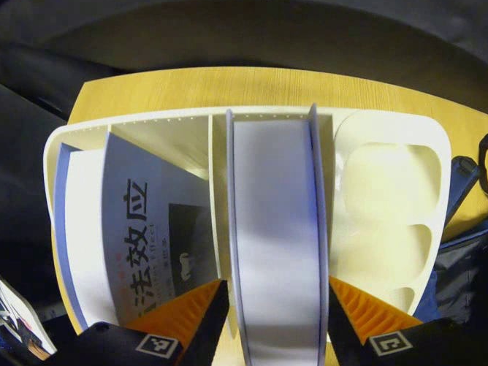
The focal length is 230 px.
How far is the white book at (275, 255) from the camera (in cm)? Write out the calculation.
True size ≈ 4.4 cm
Edge pixels: (230, 257), (327, 253)
Apparent size = √((327 − 230)² + (257 − 253)²) = 97 px
Depth = focal length × true size / apparent size = 230 × 4.4 / 97 = 10.4 cm
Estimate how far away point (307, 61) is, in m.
0.310
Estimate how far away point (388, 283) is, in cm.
15.7
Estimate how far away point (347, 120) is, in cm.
13.9
